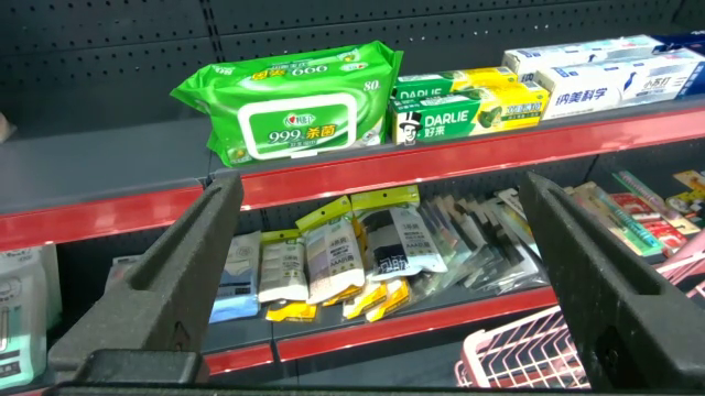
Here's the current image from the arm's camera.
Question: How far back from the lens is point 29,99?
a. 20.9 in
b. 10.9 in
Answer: a

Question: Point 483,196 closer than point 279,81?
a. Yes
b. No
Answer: b

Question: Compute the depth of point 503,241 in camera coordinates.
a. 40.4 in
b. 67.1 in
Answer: a

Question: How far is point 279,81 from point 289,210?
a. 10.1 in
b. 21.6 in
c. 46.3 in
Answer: b

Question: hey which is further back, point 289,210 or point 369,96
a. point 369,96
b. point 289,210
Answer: b

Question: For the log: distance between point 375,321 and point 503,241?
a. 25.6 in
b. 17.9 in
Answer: b

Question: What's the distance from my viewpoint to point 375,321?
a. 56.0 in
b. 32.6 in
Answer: b

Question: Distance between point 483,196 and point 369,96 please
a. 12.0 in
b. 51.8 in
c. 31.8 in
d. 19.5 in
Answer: c

